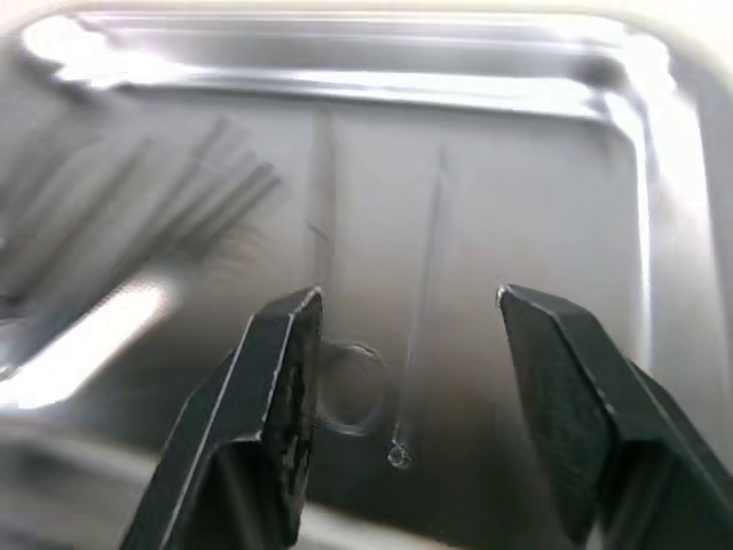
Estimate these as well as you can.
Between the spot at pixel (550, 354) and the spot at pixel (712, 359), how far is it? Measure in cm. 6.3
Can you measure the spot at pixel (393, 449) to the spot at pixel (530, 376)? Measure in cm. 3.3
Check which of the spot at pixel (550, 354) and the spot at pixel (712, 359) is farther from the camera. spot at pixel (712, 359)
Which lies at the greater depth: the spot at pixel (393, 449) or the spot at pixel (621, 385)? spot at pixel (393, 449)
